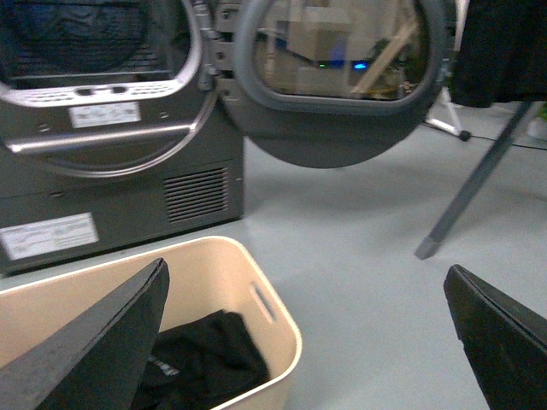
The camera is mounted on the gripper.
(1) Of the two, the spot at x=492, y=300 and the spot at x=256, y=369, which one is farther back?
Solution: spot at x=256, y=369
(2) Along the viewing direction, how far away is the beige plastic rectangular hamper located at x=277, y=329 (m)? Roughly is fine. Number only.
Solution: 0.47
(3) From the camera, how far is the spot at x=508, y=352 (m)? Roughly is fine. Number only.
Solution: 0.08
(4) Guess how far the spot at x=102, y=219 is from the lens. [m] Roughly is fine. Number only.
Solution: 0.83
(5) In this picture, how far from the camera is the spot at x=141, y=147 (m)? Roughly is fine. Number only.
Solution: 0.79
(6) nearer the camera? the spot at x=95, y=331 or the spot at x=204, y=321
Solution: spot at x=95, y=331
